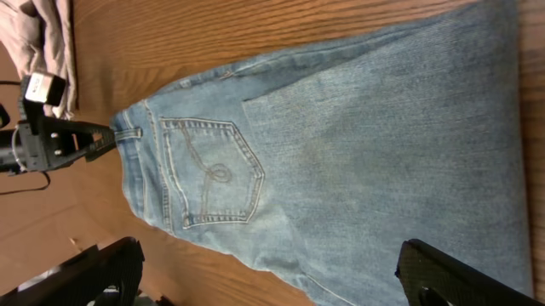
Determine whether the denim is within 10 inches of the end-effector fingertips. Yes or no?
yes
